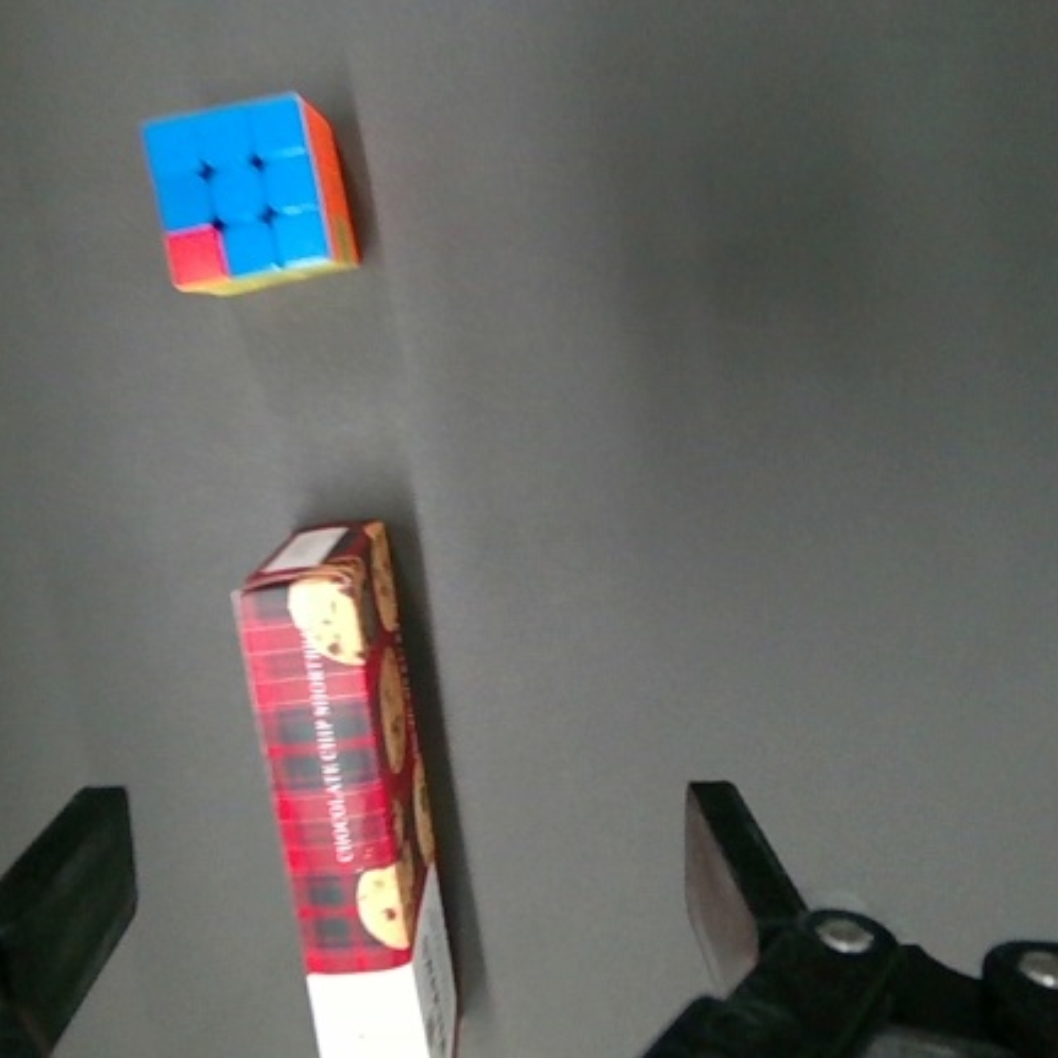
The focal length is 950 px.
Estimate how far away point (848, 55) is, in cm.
35.5
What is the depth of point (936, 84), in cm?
35.6
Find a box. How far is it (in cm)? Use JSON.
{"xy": [320, 605], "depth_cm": 31.8}
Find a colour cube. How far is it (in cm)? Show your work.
Position in the image: (249, 185)
Edge pixels: (232, 106), (269, 284)
Size in pixels = √((269 - 232)² + (284 - 106)²) = 182 px
Real size ≈ 5.9 cm
Depth = focal length × real size / size in pixels = 950 × 5.9 / 182 = 30.8 cm
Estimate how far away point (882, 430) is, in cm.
38.1
